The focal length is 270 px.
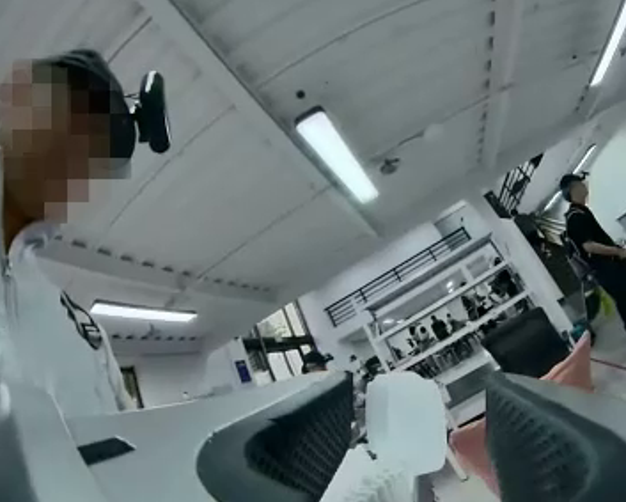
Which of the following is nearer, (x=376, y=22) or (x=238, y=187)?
(x=376, y=22)

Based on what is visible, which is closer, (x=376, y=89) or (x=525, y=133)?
(x=376, y=89)

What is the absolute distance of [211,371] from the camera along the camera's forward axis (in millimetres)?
5294

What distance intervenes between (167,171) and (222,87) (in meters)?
0.937

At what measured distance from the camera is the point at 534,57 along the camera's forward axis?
5.911 ft

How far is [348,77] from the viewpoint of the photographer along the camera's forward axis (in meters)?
1.851

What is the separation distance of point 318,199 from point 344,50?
65.90 inches

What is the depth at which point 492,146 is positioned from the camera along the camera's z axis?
283.1 cm

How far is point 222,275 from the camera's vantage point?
382.5 centimetres

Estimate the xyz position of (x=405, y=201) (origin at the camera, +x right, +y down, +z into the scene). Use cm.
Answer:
(133.2, -74.5, 375.3)

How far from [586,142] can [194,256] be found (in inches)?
266.15

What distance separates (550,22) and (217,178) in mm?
3565

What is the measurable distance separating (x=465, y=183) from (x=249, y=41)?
345.7 cm

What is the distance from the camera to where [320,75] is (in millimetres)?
1795

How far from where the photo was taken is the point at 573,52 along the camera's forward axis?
1700mm

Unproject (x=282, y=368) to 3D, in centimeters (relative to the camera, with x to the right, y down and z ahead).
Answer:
(-81.7, 276.6, 641.1)

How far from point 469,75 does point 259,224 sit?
8.936 feet

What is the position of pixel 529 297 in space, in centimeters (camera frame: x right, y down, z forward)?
(284.1, 68.2, 277.9)

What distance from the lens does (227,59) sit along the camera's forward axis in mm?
1549

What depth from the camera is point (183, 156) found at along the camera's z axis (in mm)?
2075

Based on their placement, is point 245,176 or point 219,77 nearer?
point 219,77
